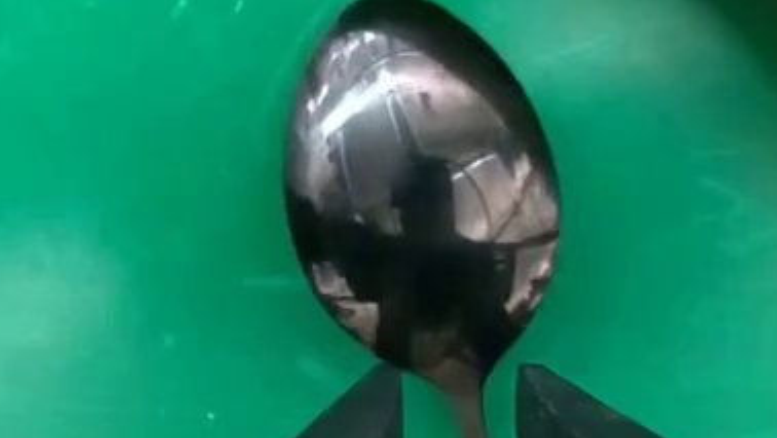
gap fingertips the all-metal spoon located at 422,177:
3.7 cm
